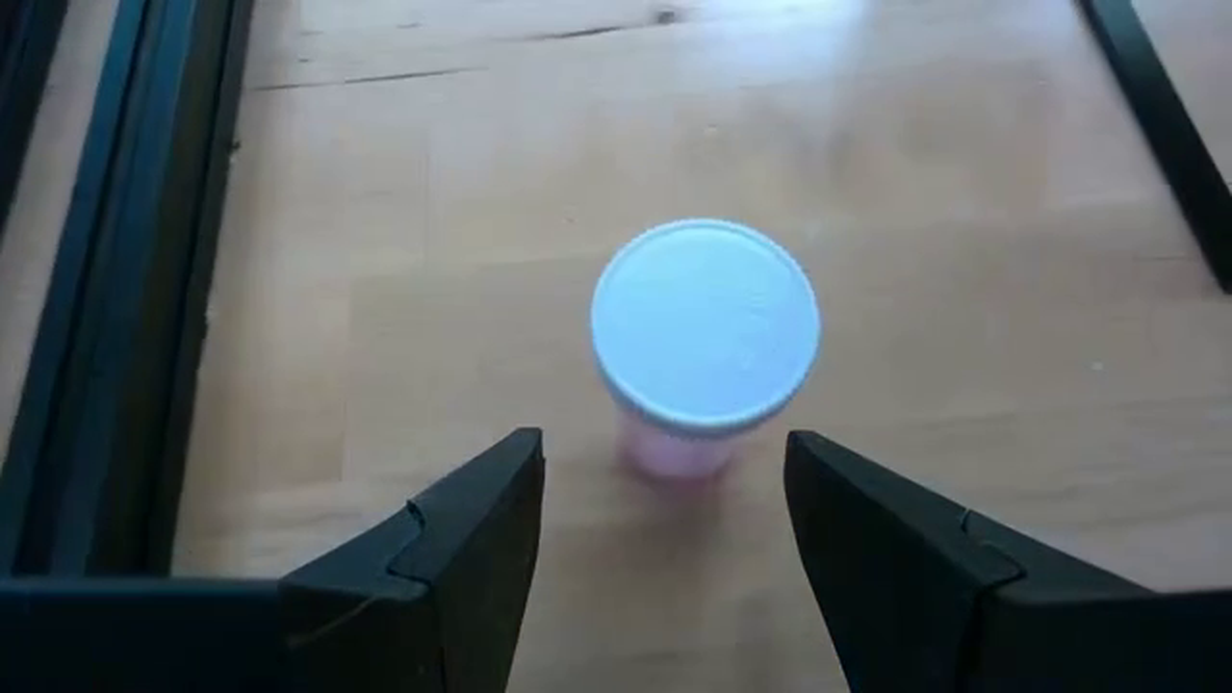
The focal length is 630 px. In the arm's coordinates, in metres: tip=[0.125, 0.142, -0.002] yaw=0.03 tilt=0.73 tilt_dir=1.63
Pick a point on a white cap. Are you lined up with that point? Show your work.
White cap: pixel (703, 307)
Where the gripper would land if lowered straight down: (677, 460)
Error right in the image ≈ 0.001 m
Error up in the image ≈ 0.009 m
Image right, in the arm's axes = (cos(yaw), sin(yaw)) = (cos(0.03), sin(0.03)) = (1.000, 0.030)
Image up, in the arm's axes = (-sin(yaw), cos(yaw)) = (-0.030, 1.000)
Move = error right × image right + error up × image up = 0.001 × (1.000, 0.030) + 0.009 × (-0.030, 1.000) = (0.001, 0.009) m
New position = tip + move = (0.125, 0.142) + (0.001, 0.009) = (0.126, 0.151) m
Length of the move = √(0.001² + 0.009²) = 0.009 m
Lined up (within 0.02 m)? 0.009 < 0.02, so yes
